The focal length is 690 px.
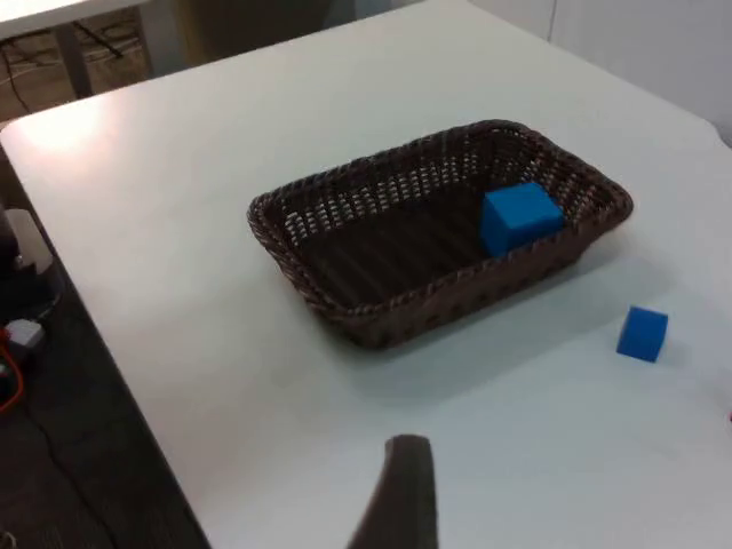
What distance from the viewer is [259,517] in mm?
454

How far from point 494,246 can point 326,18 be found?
40.82 inches

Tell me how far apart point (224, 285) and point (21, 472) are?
3.241 feet

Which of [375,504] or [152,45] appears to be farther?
[152,45]

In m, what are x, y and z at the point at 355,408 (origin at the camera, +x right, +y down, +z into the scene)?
(-0.007, 0.085, 0.517)

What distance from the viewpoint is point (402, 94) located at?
2.873ft

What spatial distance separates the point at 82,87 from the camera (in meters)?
2.35

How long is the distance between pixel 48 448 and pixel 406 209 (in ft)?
3.48

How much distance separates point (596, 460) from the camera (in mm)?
482

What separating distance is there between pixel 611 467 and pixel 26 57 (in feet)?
9.03

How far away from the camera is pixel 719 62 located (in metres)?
0.78

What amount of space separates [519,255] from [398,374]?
13.1 centimetres

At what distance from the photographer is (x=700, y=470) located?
1.557 feet

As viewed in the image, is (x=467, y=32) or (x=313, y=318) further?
(x=467, y=32)

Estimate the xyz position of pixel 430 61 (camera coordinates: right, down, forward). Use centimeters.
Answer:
(8.9, -31.4, 94.2)

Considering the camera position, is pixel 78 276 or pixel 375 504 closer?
pixel 375 504

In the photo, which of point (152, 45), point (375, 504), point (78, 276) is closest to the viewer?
point (375, 504)

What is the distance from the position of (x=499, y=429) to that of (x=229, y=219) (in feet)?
1.13

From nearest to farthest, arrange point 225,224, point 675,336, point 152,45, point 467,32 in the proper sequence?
point 675,336 → point 225,224 → point 467,32 → point 152,45

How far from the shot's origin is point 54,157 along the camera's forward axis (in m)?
0.77

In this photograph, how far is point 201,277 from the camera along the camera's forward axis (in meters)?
0.63

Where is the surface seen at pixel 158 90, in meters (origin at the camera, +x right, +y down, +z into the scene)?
(-0.260, -0.257, 0.886)

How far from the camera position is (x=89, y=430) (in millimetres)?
1432
